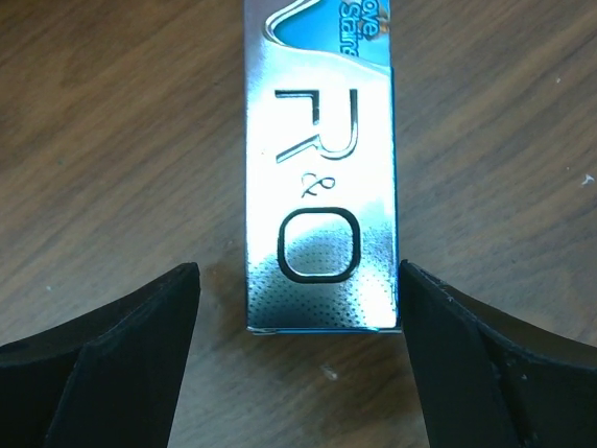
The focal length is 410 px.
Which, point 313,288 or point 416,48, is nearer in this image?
point 313,288

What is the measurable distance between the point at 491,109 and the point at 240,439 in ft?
0.548

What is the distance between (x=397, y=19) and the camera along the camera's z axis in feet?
0.550

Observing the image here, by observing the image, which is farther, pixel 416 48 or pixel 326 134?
pixel 416 48

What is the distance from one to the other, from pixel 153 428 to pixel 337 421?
81mm

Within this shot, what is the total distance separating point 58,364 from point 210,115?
0.404 feet

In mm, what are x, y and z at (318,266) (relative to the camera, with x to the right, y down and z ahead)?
(6, 13, 125)

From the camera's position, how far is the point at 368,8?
0.423ft

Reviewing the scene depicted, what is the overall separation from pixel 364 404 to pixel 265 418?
0.040m

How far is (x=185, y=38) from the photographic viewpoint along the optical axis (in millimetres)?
171

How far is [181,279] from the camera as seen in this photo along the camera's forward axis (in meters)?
0.131

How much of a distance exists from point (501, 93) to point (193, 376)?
0.170 metres

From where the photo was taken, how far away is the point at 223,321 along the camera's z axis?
0.166 metres

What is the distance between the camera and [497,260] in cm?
16.2

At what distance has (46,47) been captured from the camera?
0.569 ft

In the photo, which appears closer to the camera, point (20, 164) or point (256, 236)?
point (256, 236)

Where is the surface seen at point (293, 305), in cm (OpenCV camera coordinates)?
(-0.1, 2.5, 12.6)

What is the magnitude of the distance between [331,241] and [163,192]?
0.266 ft

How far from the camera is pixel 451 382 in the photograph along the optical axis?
0.319ft

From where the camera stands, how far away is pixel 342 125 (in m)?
0.126

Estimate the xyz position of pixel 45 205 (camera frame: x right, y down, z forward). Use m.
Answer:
(-0.106, -0.008, 0.171)
